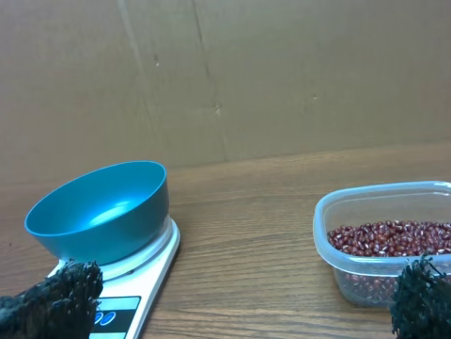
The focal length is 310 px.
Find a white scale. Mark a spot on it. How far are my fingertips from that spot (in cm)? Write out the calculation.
Where the fingertips would meet: at (250, 280), depth: about 9.5 cm
White scale: at (135, 274), depth: about 34.8 cm
Ahead = object depth - fingertip depth = 34.8 - 9.5 = 25.3 cm
Right of the fingertips: about -13.2 cm
Down from the fingertips: about 8.7 cm
Distance = sqrt(ahead^2 + right^2 + down^2) = sqrt(25.3^2 + (-13.2)^2 + 8.7^2) = 29.8 cm
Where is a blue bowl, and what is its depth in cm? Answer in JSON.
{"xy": [83, 236], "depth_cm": 30.7}
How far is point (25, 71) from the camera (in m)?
0.634
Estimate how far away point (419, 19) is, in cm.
49.6
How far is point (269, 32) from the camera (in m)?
0.537
